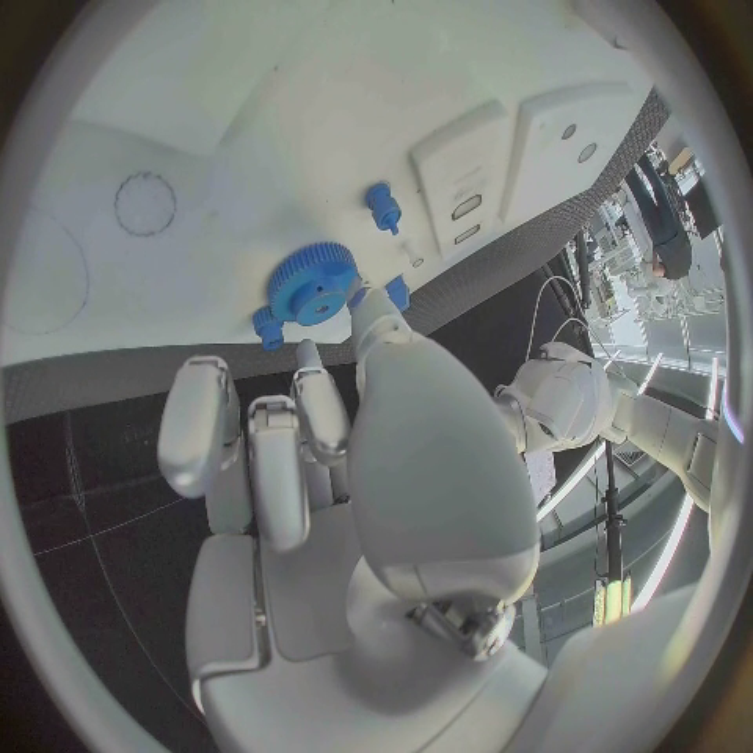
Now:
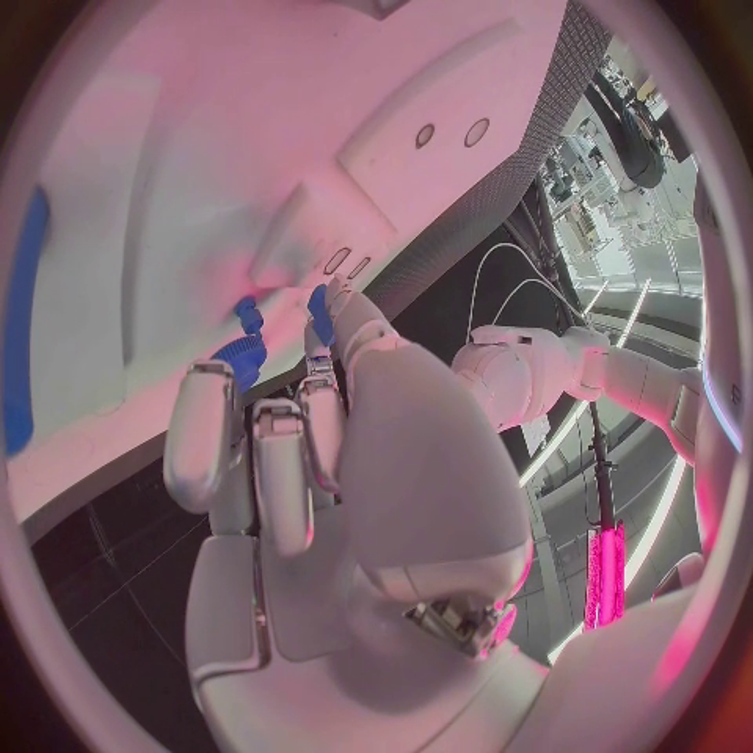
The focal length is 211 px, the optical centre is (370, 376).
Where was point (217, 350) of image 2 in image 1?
[315, 239]
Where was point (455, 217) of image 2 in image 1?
[529, 234]
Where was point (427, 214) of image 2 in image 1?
[522, 214]
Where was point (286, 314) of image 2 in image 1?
[387, 250]
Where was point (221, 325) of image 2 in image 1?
[345, 200]
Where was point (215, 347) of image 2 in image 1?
[317, 232]
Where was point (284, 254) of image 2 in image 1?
[456, 154]
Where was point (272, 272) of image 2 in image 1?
[437, 164]
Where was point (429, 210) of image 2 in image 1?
[524, 211]
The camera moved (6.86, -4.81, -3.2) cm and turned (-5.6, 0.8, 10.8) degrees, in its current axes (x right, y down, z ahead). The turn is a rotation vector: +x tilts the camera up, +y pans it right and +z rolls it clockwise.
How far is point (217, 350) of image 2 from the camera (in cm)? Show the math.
Same point in image 1: (315, 239)
Lens distortion: too large to triangulate
Depth by eye ≈ 13.0 cm
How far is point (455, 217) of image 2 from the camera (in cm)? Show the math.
Same point in image 1: (529, 234)
Lens distortion: too large to triangulate
Depth by eye ≈ 23.3 cm
